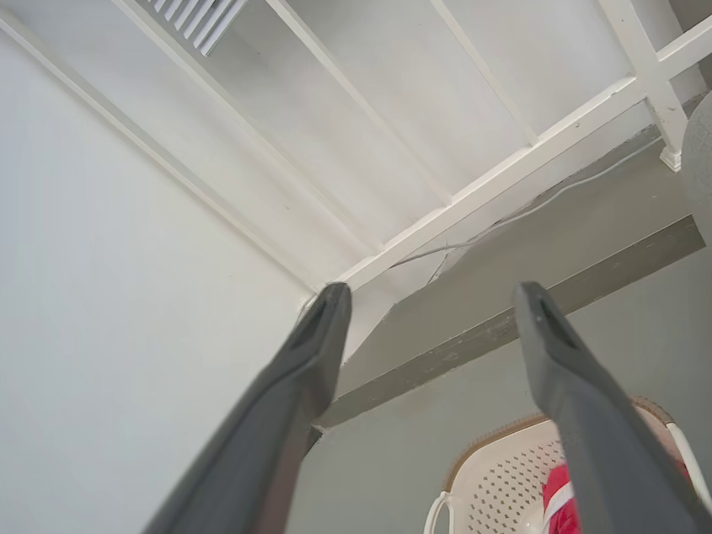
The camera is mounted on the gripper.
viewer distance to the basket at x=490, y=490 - 50.5 cm
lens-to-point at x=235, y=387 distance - 99.0 cm
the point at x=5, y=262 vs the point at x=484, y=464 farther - the point at x=5, y=262
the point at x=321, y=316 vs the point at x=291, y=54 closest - the point at x=321, y=316
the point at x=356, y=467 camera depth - 88.1 cm
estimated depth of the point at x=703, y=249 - 56.9 cm
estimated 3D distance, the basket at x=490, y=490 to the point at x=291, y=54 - 92.1 cm
